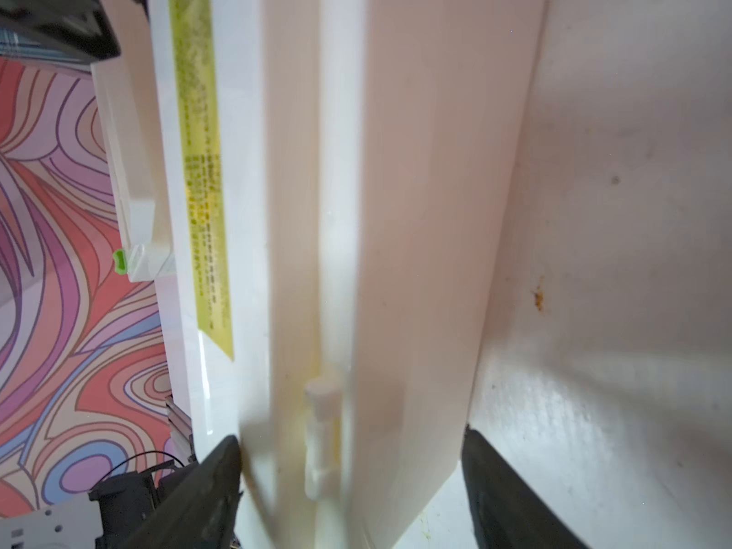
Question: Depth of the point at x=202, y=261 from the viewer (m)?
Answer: 0.085 m

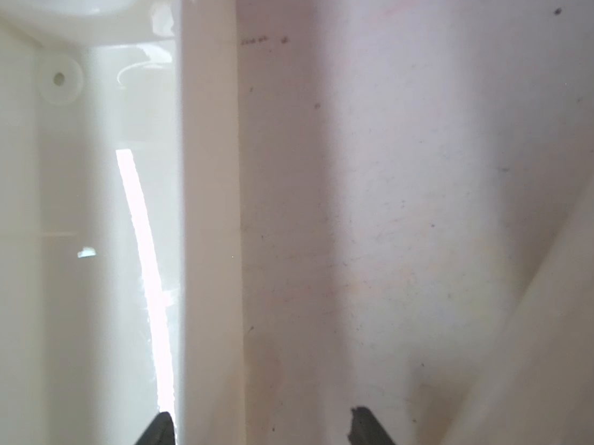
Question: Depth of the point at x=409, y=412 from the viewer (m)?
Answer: 0.137 m

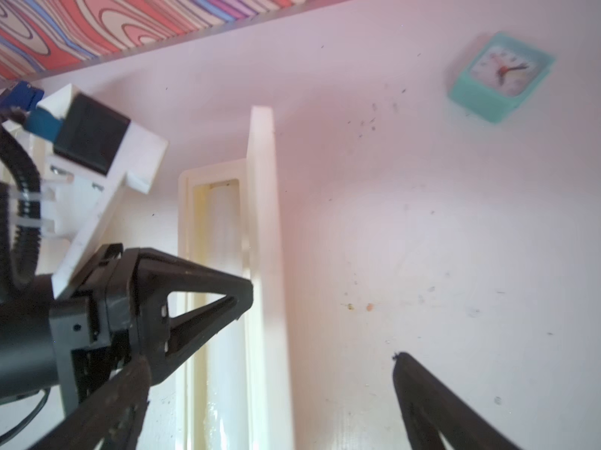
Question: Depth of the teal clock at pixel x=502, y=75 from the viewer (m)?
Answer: 0.296 m

